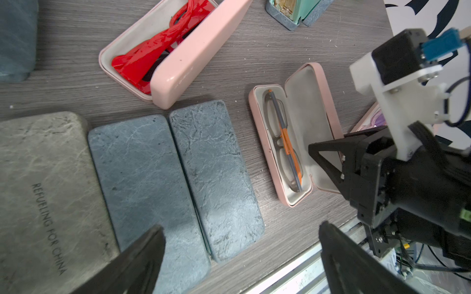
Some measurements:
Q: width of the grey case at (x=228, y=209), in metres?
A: 0.064 metres
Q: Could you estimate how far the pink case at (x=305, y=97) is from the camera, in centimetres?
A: 21.9 centimetres
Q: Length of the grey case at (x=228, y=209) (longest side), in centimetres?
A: 15.7 centimetres
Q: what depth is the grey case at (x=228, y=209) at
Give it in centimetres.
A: 17.6 centimetres
